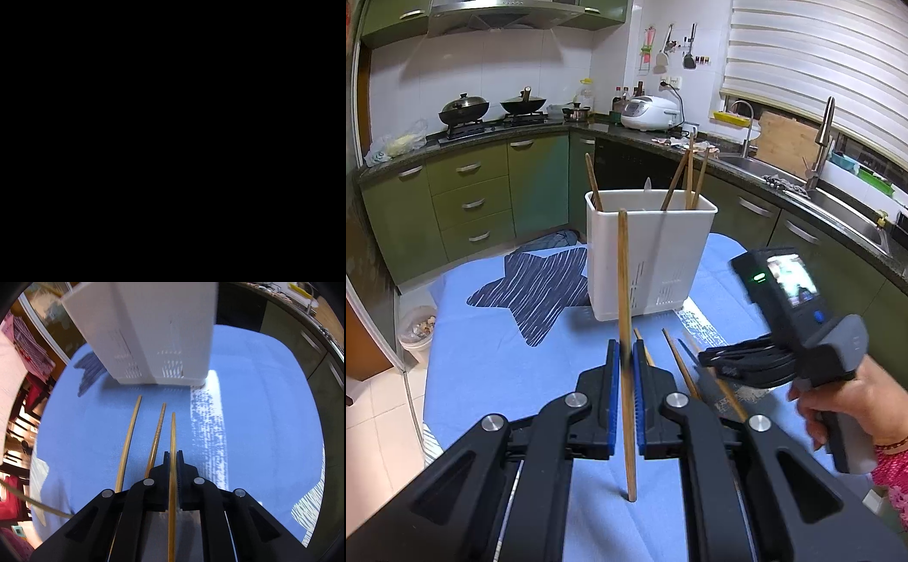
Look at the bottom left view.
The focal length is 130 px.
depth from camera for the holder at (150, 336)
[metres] Close to 0.101 metres.
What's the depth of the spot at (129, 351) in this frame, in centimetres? 12.1 centimetres.
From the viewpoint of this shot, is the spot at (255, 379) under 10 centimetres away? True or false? False
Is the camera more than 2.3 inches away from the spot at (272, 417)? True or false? True
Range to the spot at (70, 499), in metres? I'd estimate 0.134 metres.
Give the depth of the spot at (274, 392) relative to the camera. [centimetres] 15.1 centimetres from the camera.
